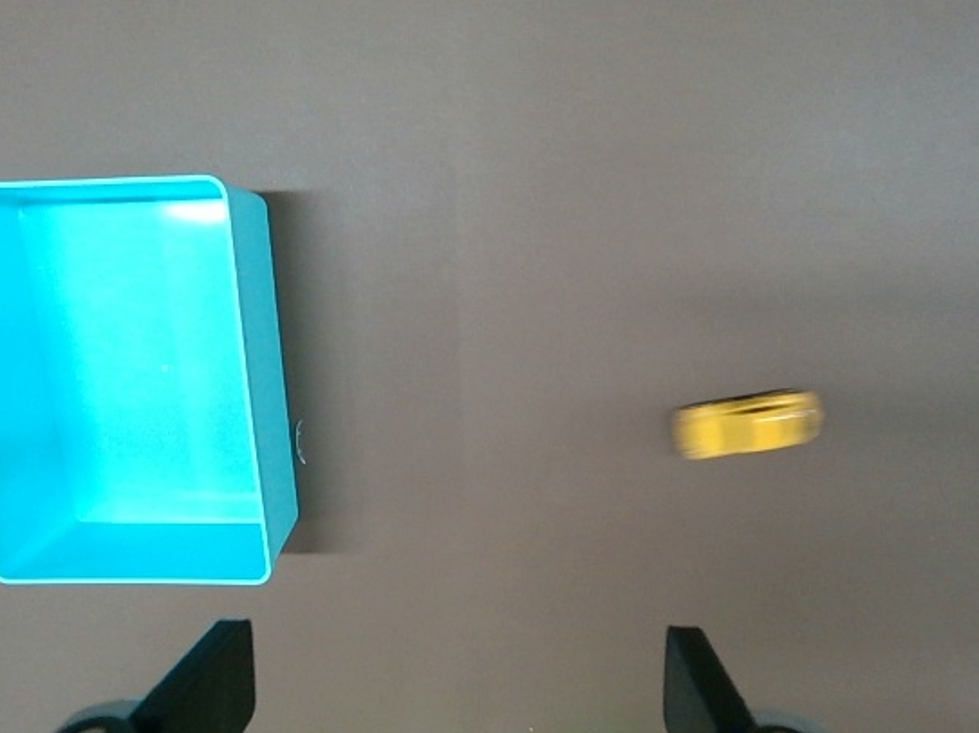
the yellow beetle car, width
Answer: 5.1 centimetres
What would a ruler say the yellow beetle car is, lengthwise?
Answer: 13.0 centimetres
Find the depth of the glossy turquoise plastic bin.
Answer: 62.4 centimetres
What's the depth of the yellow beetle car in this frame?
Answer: 59.2 centimetres
